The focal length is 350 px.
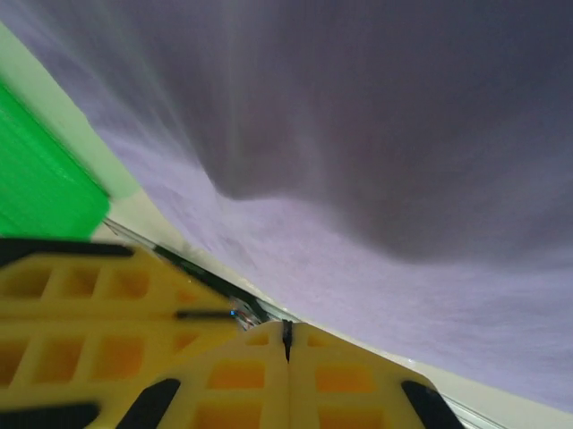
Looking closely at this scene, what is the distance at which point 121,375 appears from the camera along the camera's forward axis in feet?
0.268

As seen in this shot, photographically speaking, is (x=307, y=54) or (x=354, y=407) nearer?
(x=354, y=407)

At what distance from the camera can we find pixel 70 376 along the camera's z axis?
7.9 centimetres

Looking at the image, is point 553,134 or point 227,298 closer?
point 553,134

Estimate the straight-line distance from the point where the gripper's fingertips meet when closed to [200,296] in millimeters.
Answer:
28

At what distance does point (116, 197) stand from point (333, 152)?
375 millimetres

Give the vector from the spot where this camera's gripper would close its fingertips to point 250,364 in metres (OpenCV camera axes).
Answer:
(-0.008, -0.003, -0.023)

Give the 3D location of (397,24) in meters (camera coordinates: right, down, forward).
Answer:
(0.020, -0.034, 0.062)

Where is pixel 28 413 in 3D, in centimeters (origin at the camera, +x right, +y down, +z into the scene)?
(-4.9, 3.8, 6.7)

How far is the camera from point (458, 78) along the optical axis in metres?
0.063

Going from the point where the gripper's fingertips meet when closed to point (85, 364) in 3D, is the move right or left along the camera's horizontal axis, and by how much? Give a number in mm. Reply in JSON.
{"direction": "left", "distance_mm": 45}

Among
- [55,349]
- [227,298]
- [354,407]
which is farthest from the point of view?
[227,298]

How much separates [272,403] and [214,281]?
36.5cm

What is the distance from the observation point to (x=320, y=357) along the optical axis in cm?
7.2

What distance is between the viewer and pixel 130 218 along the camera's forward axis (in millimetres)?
460

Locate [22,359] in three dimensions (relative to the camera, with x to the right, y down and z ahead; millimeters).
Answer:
(-55, 31, 74)

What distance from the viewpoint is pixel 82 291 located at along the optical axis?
0.312ft

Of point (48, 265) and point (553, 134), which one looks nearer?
point (553, 134)

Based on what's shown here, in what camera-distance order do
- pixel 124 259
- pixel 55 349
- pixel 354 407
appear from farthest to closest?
pixel 124 259
pixel 55 349
pixel 354 407

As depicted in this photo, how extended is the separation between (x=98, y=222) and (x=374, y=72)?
16.36 inches

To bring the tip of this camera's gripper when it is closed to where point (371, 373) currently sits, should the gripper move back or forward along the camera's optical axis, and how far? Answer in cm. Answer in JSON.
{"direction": "back", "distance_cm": 2.7}

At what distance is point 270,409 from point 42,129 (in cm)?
40.0

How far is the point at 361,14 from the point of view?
0.065m

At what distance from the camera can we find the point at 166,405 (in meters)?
0.056

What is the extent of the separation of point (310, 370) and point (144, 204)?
31.8cm

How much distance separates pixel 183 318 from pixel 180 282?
1.2cm

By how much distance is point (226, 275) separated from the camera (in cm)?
36.5
